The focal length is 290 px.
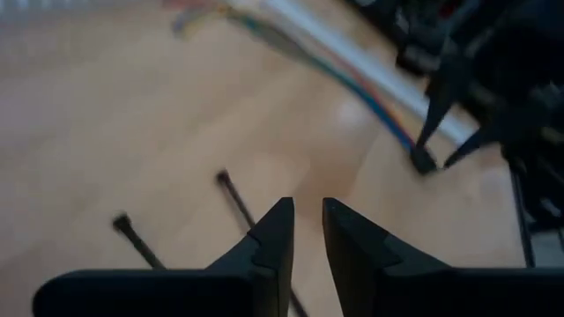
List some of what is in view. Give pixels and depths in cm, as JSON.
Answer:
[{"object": "small dark connector", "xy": [424, 162], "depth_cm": 36.0}]

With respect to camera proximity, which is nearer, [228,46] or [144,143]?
[144,143]

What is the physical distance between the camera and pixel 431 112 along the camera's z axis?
0.27 meters

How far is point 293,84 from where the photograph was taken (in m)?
0.32

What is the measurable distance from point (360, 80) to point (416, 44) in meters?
0.13

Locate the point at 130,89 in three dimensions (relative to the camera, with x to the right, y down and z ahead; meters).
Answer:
(-0.110, -0.052, 0.205)

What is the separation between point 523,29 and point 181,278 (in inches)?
11.58

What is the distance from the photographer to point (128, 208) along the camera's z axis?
16.2 centimetres

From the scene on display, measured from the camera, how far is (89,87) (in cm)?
18.8

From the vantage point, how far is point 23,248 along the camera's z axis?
0.13m

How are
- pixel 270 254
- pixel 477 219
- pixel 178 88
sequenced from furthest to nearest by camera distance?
pixel 477 219
pixel 178 88
pixel 270 254

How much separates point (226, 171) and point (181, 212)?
0.05 metres

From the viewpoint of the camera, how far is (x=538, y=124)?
0.24m

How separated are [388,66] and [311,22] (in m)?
0.17

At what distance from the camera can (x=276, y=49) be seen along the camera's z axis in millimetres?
338

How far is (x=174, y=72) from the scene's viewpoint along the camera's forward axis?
0.24m

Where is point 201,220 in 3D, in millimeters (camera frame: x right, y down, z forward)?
(-52, 38, 181)

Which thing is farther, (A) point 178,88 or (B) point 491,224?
(B) point 491,224
